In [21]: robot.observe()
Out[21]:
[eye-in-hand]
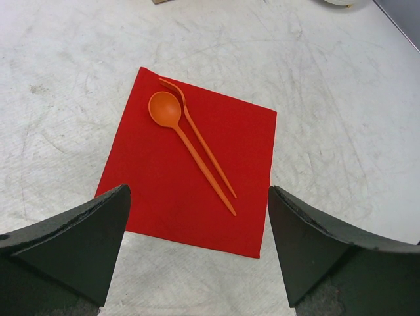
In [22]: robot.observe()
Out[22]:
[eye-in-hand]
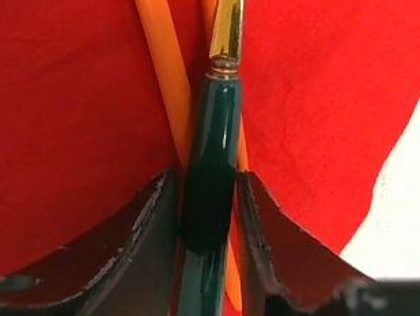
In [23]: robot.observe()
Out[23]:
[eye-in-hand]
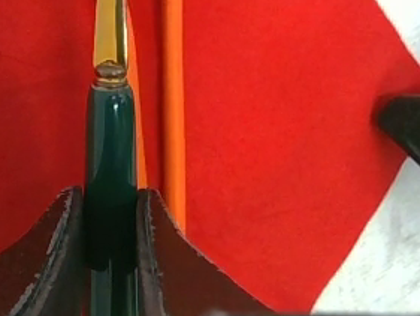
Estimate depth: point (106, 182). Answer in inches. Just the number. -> 5.3
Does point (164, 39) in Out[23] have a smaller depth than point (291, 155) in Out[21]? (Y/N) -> Y
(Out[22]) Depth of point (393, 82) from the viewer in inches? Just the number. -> 7.4
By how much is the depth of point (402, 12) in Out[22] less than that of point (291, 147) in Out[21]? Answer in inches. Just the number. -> 7.2
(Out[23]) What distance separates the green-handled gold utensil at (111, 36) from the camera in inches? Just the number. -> 5.0
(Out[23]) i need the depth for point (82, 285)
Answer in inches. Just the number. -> 5.0
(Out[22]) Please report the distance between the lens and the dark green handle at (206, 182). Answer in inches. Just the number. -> 5.4
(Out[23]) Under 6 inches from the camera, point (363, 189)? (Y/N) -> N
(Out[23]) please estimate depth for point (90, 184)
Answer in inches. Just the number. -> 5.3
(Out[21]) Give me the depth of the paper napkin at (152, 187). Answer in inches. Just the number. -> 11.7
